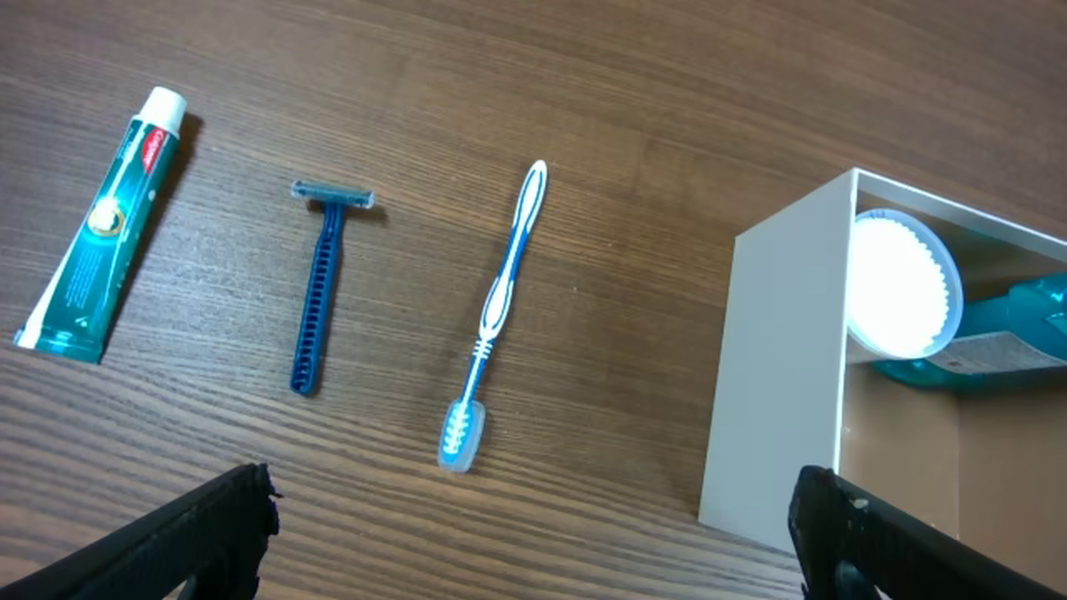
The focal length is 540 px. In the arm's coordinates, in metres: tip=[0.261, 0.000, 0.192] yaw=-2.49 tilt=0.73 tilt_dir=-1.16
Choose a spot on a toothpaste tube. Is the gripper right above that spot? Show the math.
Toothpaste tube: at (69, 324)
Going straight down, the gripper lands at: (454, 457)
Gap right in the picture: about -0.187 m
Gap up in the picture: about 0.061 m
Picture right, in the arm's axes = (cos(yaw), sin(yaw)) = (cos(-2.49), sin(-2.49)) = (-0.795, -0.606)
Picture up, in the arm's axes = (-sin(yaw), cos(yaw)) = (0.606, -0.795)
Move = gap right * picture right + gap up * picture up = -0.187 * (-0.795, -0.606) + 0.061 * (0.606, -0.795) = (0.186, 0.065) m
Goal = tip + move = (0.261, 0.000) + (0.186, 0.065) = (0.447, 0.065) m
Distance to move = sqrt(0.186^2 + 0.065^2) = 0.197 m
Lined up (within 0.02 m)? 0.197 >= 0.02, so no
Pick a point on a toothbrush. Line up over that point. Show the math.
Toothbrush: at (464, 419)
Going straight down, the gripper lands at: (454, 457)
Gap right in the picture: about 0.003 m
Gap up in the picture: about 0.019 m
Picture right, in the arm's axes = (cos(yaw), sin(yaw)) = (cos(-2.49), sin(-2.49)) = (-0.795, -0.606)
Picture up, in the arm's axes = (-sin(yaw), cos(yaw)) = (0.606, -0.795)
Move = gap right * picture right + gap up * picture up = 0.003 * (-0.795, -0.606) + 0.019 * (0.606, -0.795) = (0.009, -0.017) m
Goal = tip + move = (0.261, 0.000) + (0.009, -0.017) = (0.270, -0.017) m
Distance to move = sqrt(0.009^2 + (-0.017)^2) = 0.019 m
Lined up before the move (within 0.02 m)? 0.019 < 0.02, so yes
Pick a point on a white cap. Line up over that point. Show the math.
White cap: at (160, 114)
Going straight down, the gripper lands at: (454, 457)
Gap right in the picture: about -0.160 m
Gap up in the picture: about 0.171 m
Picture right, in the arm's axes = (cos(yaw), sin(yaw)) = (cos(-2.49), sin(-2.49)) = (-0.795, -0.606)
Picture up, in the arm's axes = (-sin(yaw), cos(yaw)) = (0.606, -0.795)
Move = gap right * picture right + gap up * picture up = -0.160 * (-0.795, -0.606) + 0.171 * (0.606, -0.795) = (0.231, -0.039) m
Goal = tip + move = (0.261, 0.000) + (0.231, -0.039) = (0.492, -0.039) m
Distance to move = sqrt(0.231^2 + (-0.039)^2) = 0.234 m
Lined up before the move (within 0.02 m)? 0.234 >= 0.02, so no
